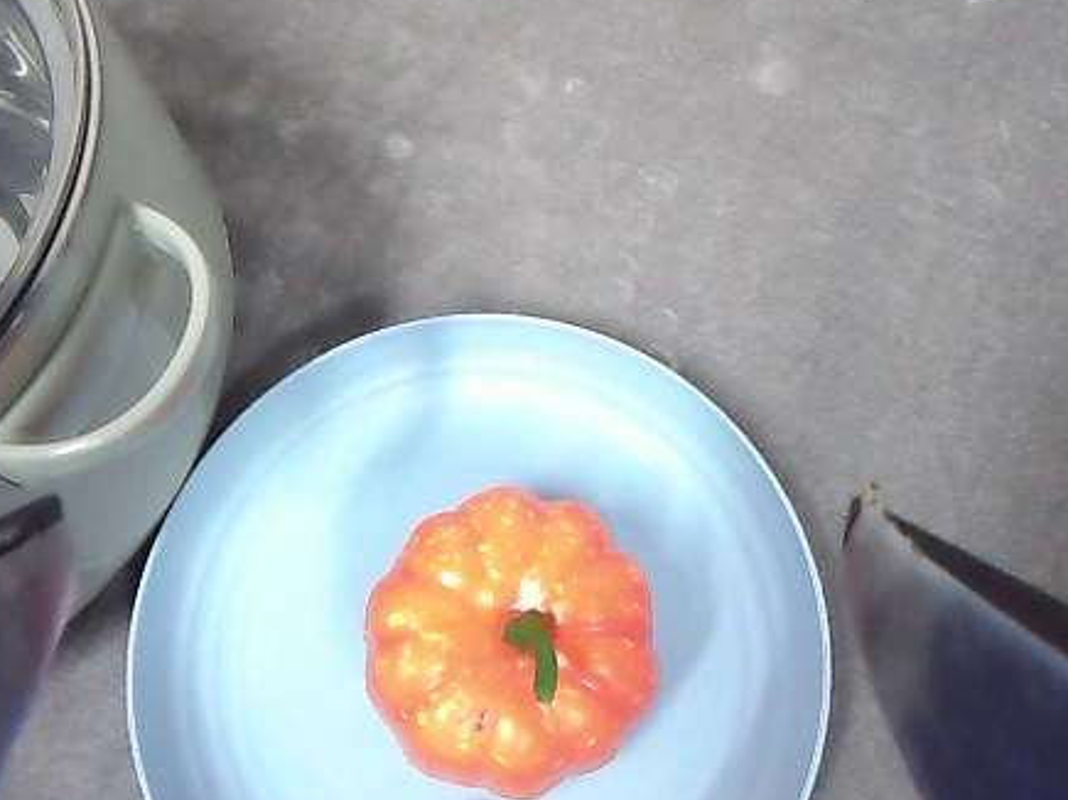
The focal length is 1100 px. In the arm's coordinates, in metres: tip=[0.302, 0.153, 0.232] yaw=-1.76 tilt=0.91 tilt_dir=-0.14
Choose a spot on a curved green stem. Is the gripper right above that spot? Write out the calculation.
Curved green stem: at (526, 634)
Where the gripper would land: (497, 758)
Gap right in the picture ≈ 0.008 m
Gap up in the picture ≈ 0.028 m
Picture right, in the arm's axes = (cos(yaw), sin(yaw)) = (cos(-1.76), sin(-1.76)) = (-0.188, -0.982)
Picture up, in the arm's axes = (-sin(yaw), cos(yaw)) = (0.982, -0.188)
Move = gap right × picture right + gap up × picture up = 0.008 × (-0.188, -0.982) + 0.028 × (0.982, -0.188) = (0.026, -0.013) m
New position = tip + move = (0.302, 0.153) + (0.026, -0.013) = (0.328, 0.140) m
Distance to move = √(0.026² + (-0.013)²) = 0.029 m
Lined up (within 0.02 m)? 0.029 ≥ 0.02, so no
